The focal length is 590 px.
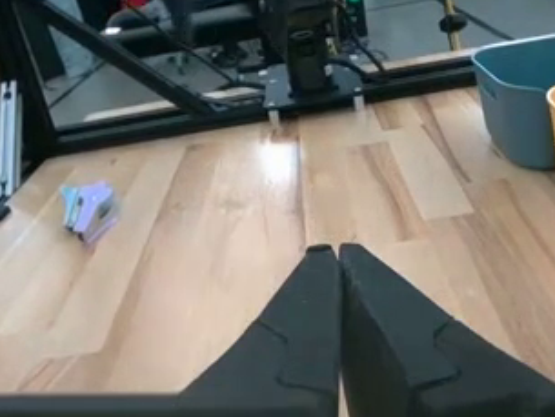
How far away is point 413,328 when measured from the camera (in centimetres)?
7.4

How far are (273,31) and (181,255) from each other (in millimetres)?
329

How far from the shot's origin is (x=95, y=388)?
1.197ft

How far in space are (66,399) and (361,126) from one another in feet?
2.130

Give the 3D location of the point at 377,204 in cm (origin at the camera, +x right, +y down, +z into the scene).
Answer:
(8.5, -0.4, 50.0)

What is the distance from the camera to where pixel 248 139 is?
2.292ft

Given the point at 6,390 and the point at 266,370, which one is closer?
the point at 266,370

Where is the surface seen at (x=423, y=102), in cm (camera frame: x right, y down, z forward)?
(17.5, -12.7, 70.2)

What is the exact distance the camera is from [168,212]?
56.6 centimetres

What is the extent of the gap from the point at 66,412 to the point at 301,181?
1.772ft

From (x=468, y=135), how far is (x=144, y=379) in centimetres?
39.6

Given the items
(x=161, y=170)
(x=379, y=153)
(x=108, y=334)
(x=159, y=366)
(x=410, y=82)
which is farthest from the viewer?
(x=410, y=82)

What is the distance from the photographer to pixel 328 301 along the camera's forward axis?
3.21 inches

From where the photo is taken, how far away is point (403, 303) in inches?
3.20

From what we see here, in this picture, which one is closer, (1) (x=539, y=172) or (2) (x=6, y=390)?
(2) (x=6, y=390)

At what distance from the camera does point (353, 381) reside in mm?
90

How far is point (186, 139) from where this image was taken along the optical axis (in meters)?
0.739

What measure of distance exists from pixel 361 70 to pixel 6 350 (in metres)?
0.535

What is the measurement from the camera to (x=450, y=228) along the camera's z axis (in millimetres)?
447

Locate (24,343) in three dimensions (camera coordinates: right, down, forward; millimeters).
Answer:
(-175, 93, 419)

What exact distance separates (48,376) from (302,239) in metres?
0.206

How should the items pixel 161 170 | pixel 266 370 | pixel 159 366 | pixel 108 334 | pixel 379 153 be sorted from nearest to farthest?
pixel 266 370 < pixel 159 366 < pixel 108 334 < pixel 379 153 < pixel 161 170

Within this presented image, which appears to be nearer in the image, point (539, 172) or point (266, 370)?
point (266, 370)
